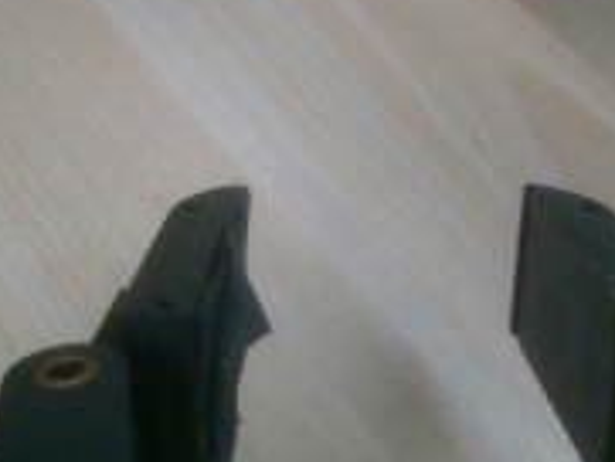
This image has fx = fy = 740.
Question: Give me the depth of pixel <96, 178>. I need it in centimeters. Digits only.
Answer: 15.1

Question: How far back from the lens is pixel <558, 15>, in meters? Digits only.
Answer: 0.174

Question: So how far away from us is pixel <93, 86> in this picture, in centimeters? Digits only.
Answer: 15.9

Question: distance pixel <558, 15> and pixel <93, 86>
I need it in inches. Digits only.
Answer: 4.3

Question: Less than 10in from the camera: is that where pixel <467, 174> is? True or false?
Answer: true

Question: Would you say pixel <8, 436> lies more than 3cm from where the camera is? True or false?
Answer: true

